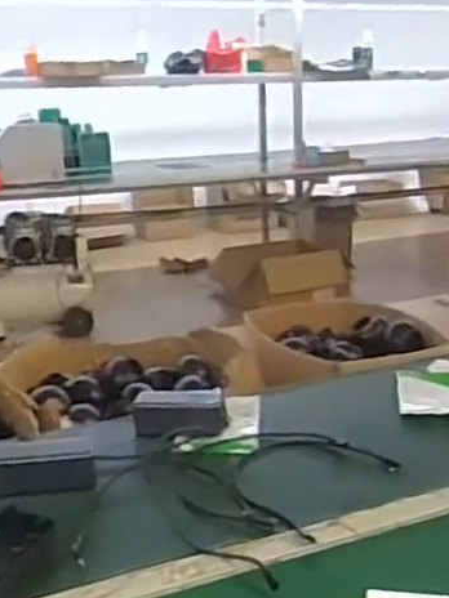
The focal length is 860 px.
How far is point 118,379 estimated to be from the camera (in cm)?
227.1

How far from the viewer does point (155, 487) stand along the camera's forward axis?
111.2 centimetres

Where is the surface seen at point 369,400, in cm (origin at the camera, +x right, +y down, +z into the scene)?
(23.7, 16.6, 140.0)

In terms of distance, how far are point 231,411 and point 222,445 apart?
8.0 centimetres

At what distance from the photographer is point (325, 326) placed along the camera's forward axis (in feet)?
8.783

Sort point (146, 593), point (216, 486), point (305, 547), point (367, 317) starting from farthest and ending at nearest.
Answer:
point (367, 317)
point (216, 486)
point (305, 547)
point (146, 593)

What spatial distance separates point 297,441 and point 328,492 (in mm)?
88

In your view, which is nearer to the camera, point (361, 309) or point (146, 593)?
point (146, 593)

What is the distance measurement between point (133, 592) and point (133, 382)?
1.391 m

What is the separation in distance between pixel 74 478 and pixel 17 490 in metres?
0.080

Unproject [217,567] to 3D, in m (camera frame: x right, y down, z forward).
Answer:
(-0.008, 0.297, 0.934)

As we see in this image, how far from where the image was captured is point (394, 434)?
4.271 feet

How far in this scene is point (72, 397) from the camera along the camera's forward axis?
2.218m

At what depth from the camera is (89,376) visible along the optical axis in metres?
2.285

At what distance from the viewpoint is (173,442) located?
1259 millimetres

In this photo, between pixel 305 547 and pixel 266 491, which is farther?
pixel 266 491

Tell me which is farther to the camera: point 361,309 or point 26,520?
point 361,309

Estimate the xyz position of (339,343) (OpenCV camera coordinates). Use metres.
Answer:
(0.342, 0.134, 2.550)

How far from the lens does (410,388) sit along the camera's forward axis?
1409mm

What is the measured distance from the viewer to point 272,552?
0.965 m

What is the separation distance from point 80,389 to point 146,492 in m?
1.231

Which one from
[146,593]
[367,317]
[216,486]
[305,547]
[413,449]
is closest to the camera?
[146,593]

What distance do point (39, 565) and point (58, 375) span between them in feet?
5.033
